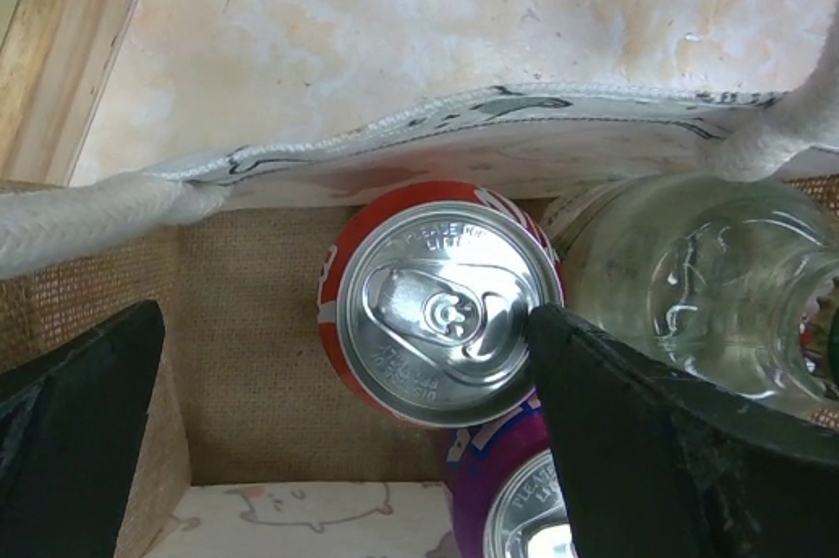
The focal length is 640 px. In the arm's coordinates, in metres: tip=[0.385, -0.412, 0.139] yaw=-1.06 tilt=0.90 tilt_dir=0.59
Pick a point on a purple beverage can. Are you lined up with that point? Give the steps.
Purple beverage can: pixel (512, 529)
Where the gripper would land if lowered straight down: (347, 320)
Gap right in the image ~ 0.039 m
Gap up in the image ~ -0.052 m
Image right, in the arm's axes = (cos(yaw), sin(yaw)) = (cos(-1.06), sin(-1.06)) = (0.489, -0.872)
Image up, in the arm's axes = (-sin(yaw), cos(yaw)) = (0.872, 0.489)
Move = gap right * image right + gap up * image up = 0.039 * (0.489, -0.872) + (-0.052) * (0.872, 0.489) = (-0.026, -0.059) m
Goal = tip + move = (0.385, -0.412) + (-0.026, -0.059) = (0.359, -0.471) m
Length of the move = sqrt((-0.026)**2 + (-0.059)**2) = 0.064 m
Lined up (within 0.02 m)? 0.064 >= 0.02, so no
